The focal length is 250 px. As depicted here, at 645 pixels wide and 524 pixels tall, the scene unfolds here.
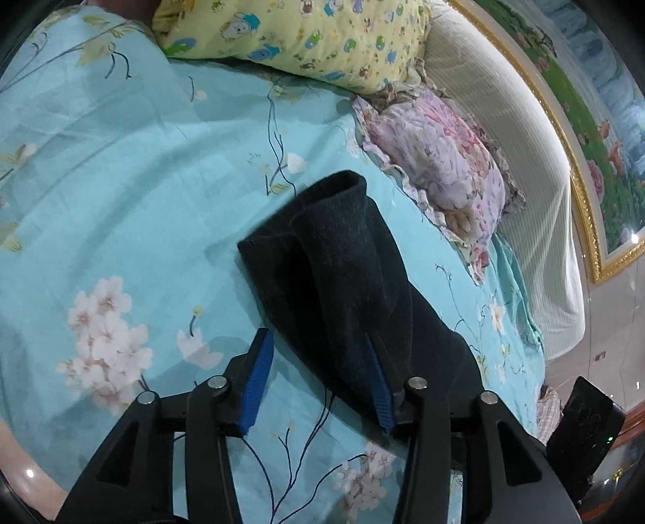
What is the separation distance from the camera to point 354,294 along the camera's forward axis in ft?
0.46

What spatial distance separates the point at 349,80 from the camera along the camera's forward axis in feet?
0.98

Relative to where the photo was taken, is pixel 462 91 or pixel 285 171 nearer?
pixel 285 171

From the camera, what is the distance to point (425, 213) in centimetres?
40.4

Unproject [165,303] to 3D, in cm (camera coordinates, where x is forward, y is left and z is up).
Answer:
(11.5, 8.2, -1.8)

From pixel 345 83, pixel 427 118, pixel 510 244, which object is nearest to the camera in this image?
pixel 345 83

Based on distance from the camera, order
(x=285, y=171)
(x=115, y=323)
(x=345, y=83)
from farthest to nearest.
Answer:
(x=345, y=83) → (x=285, y=171) → (x=115, y=323)

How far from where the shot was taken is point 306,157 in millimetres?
241

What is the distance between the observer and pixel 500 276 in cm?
56.1

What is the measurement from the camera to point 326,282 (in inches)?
5.29

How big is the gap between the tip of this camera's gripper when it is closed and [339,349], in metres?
0.02

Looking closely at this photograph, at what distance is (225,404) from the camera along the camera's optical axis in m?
0.07

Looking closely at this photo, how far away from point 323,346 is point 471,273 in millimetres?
439

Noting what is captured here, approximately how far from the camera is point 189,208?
0.14 m

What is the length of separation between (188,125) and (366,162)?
260 millimetres

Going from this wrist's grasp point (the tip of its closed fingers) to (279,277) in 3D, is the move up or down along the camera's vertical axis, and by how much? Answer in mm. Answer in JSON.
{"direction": "up", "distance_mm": 31}

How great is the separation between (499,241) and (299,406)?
0.67 m

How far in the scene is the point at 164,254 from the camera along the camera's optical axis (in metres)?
0.12

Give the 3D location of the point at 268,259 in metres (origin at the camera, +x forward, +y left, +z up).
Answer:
(0.152, 0.030, 0.007)

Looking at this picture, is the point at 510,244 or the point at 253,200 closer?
the point at 253,200

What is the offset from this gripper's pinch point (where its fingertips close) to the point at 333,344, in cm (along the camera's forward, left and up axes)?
(1.1, -1.0, -0.9)

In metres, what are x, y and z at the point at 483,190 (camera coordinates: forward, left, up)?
(0.419, -0.351, 0.168)

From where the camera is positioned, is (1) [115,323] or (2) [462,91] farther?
(2) [462,91]

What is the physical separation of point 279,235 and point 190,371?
3.81 inches

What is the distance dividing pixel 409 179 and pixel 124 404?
47.3 cm

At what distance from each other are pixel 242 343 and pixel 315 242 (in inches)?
2.83

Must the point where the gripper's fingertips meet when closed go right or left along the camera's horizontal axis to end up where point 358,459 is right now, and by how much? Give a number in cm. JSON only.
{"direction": "right", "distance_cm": 3.2}
